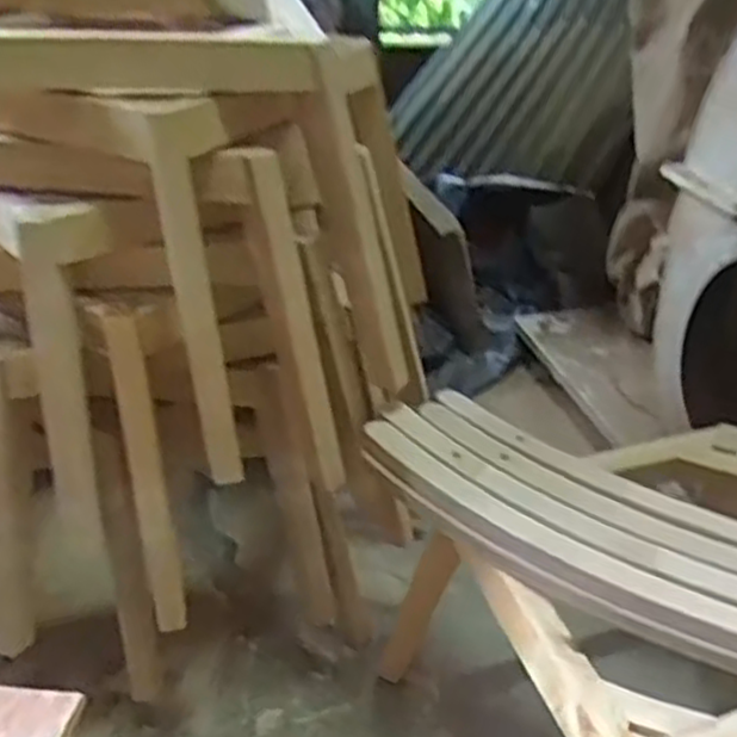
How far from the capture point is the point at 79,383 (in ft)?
3.360

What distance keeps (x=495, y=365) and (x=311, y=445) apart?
1.026m

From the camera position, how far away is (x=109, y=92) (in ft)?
3.074

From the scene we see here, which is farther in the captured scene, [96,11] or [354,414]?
[96,11]

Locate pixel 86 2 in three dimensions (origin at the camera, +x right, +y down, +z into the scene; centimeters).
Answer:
(-36.9, -47.9, 127.5)

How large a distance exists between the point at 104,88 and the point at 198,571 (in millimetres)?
827

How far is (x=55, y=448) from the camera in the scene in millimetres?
1061

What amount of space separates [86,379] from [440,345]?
44.43 inches

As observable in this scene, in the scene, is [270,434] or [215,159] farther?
[270,434]

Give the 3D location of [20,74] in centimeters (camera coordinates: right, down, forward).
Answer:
(-33.3, -27.9, 92.8)

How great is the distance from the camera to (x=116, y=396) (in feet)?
3.348

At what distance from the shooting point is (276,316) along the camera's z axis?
1.046m

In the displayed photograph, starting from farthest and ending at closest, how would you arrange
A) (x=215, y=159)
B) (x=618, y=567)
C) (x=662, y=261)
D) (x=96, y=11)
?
1. (x=662, y=261)
2. (x=96, y=11)
3. (x=215, y=159)
4. (x=618, y=567)

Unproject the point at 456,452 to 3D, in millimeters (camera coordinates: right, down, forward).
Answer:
(109, 105, 1029)

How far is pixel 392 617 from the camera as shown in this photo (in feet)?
4.379

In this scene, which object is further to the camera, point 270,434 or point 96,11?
point 96,11

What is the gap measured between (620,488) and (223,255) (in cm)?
52.9

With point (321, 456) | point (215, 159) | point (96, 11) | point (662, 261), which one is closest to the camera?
point (215, 159)

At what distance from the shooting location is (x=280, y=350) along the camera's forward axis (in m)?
1.066

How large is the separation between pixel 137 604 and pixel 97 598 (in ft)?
0.414

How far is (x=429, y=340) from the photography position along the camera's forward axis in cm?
202.9

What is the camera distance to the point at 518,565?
2.955ft

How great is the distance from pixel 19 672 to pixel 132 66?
849 mm
